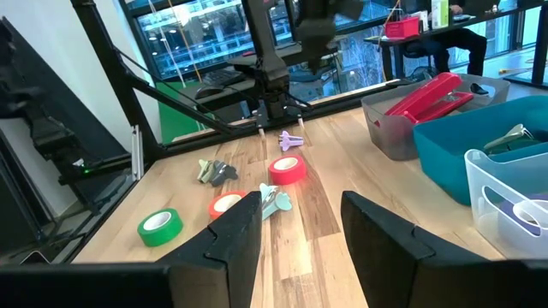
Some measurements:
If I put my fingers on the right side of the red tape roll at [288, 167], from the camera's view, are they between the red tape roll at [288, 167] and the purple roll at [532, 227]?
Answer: Yes
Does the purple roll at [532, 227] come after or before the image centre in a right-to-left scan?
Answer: Before
